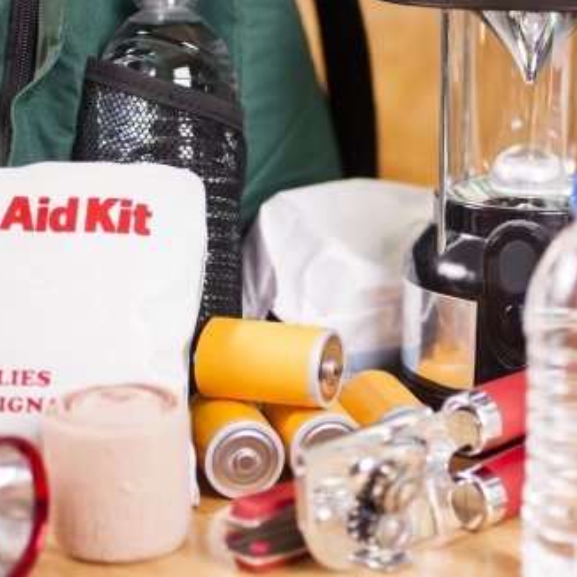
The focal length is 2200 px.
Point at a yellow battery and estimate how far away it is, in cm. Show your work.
Location: (269, 361)
Endpoints: (195, 356), (342, 369)
Span in pixels = √((342 − 195)² + (369 − 356)²) = 148 px
Actual span ≈ 6.2 cm
Distance from the camera = focal length × actual span / span in pixels = 2200 × 6.2 / 148 = 92.2 cm
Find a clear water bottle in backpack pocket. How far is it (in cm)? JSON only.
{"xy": [174, 114], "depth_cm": 100.6}
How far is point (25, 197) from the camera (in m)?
0.917
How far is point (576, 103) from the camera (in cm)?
107.6
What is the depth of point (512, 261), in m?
0.940
